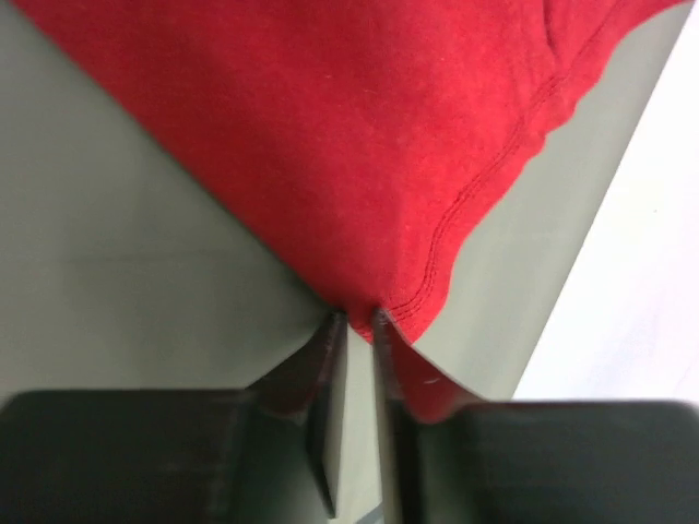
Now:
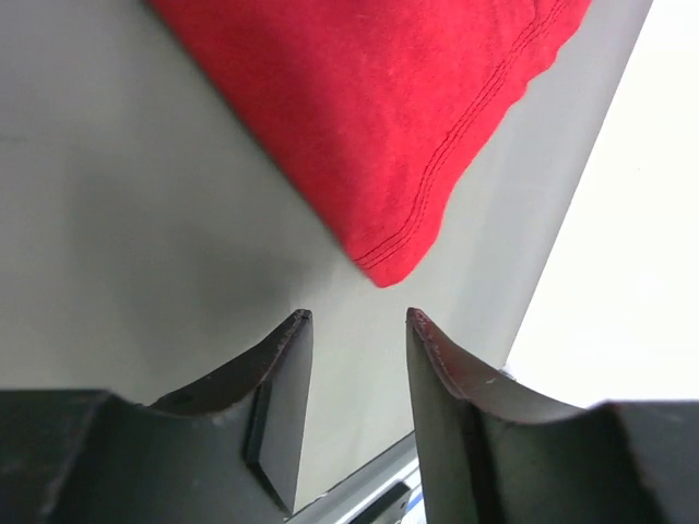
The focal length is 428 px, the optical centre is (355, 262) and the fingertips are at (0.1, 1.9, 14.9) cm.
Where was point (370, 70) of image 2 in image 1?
[377, 141]
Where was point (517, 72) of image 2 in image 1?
[536, 128]
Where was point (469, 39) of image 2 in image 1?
[487, 102]
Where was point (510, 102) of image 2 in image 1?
[528, 157]
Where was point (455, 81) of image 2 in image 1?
[471, 144]
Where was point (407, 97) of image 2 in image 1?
[418, 163]
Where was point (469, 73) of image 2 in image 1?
[485, 135]
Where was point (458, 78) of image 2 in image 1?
[473, 140]
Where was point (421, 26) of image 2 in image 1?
[437, 96]
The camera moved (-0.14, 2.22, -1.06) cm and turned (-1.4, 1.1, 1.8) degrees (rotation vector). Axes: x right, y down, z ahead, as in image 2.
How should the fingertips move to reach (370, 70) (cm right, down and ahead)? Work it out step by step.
Match in image 1: (377, 141)
Lens distortion: small
With the camera's turn undone = (377, 141) rotated by (1.4, -1.1, -1.8) degrees = (365, 129)
Parallax in y = 129 - 70 = 59 px
Pixels from centre = 129 - 262 = -133 px
Depth = (focal length × move down - pixels from centre × move ahead) / parallax = (428 × 2.22 - (-133) × (-1.06)) / 59 = (950.16 - 140.98) / 59 = 809.18 / 59 = 13.7 cm
Right of the camera = (x - centre x) × depth / focal length = (370 - 355) × 13.7 / 428 = 0.5 cm
Down from the camera = (y - centre y) × depth / focal length = (70 - 262) × 13.7 / 428 = -6.1 cm
From the fingertips = (right, down, depth) - fingertips = (0.5, -6.1, 13.7) - (0.1, 1.9, 14.9) = (0.4, -8.0, -1.2) cm
Between the fingers? no
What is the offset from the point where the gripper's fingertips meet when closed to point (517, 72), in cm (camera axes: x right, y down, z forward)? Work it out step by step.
Match in image 1: (536, 128)
Lens distortion: small
With the camera's turn undone = (536, 128) rotated by (1.4, -1.1, -1.8) degrees = (523, 112)
Parallax in y = 112 - 72 = 40 px
Pixels from centre = 112 - 262 = -150 px
Depth = (focal length × move down - pixels from centre × move ahead) / parallax = (428 × 2.22 - (-150) × (-1.06)) / 40 = (950.16 - 159) / 40 = 791.16 / 40 = 19.8 cm
Right of the camera ≈ 7.6 cm
Down from the camera ≈ -8.9 cm
From the fingertips = (right, down, depth) - fingertips = (7.6, -8.9, 19.8) - (0.1, 1.9, 14.9) = (7.5, -10.8, 4.9) cm
Between the fingers? no
